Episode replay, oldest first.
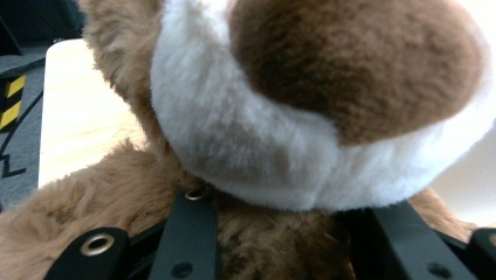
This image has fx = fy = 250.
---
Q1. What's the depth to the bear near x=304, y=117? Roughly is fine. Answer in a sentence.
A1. Its depth is about 2 inches.

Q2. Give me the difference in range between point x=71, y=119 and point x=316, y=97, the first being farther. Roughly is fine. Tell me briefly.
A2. 9 inches farther.

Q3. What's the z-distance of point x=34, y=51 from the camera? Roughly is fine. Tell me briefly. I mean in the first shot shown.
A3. Depth: 45 inches.

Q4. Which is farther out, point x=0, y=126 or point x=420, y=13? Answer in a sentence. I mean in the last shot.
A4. Point x=0, y=126 is the farther one.

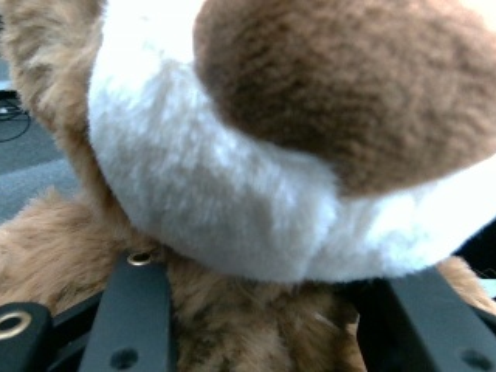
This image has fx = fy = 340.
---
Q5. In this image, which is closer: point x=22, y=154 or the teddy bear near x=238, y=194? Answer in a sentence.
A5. Pretty sure it's the teddy bear near x=238, y=194.

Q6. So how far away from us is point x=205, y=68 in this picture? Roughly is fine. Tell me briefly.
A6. Maybe 2 inches.

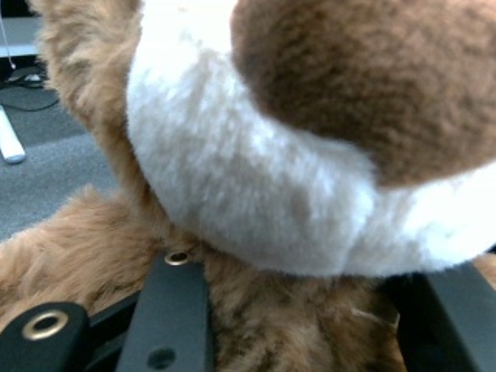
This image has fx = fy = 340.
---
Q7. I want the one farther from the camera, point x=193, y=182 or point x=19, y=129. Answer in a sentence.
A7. Point x=19, y=129 is the more distant one.

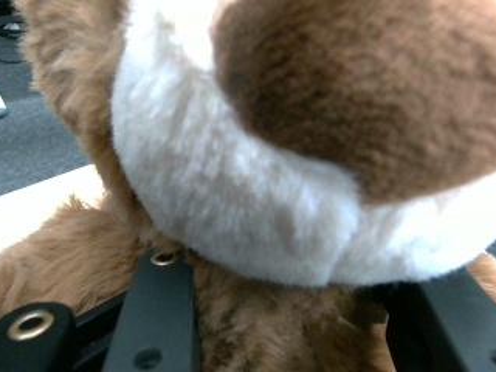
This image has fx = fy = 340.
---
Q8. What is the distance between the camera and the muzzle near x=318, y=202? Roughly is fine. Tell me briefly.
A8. About 2 inches from the camera.

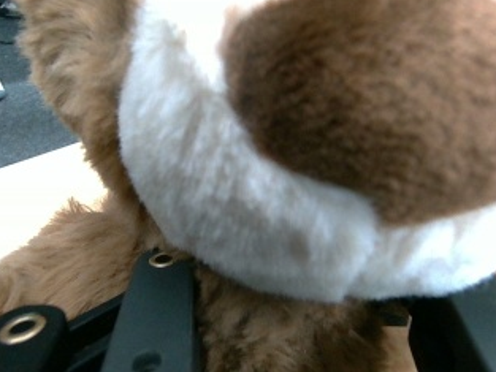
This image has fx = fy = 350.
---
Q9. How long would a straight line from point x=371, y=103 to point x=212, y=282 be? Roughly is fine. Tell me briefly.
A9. 2 inches or so.

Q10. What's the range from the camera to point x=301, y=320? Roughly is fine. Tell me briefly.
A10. Roughly 3 inches.

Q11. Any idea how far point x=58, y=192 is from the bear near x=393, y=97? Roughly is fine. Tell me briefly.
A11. Close to 13 inches.

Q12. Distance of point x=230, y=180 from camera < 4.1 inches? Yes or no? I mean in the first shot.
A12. Yes.

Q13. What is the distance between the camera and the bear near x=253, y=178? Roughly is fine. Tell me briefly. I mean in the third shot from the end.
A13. 2 inches or so.

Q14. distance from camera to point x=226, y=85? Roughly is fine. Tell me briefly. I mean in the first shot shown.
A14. Looks like 2 inches.

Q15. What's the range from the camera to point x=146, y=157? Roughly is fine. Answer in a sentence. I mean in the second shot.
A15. Its depth is about 2 inches.

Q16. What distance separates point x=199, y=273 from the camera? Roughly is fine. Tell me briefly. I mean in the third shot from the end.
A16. Roughly 3 inches from the viewpoint.

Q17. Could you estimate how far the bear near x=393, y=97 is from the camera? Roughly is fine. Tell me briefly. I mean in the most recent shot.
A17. Estimated at 2 inches.

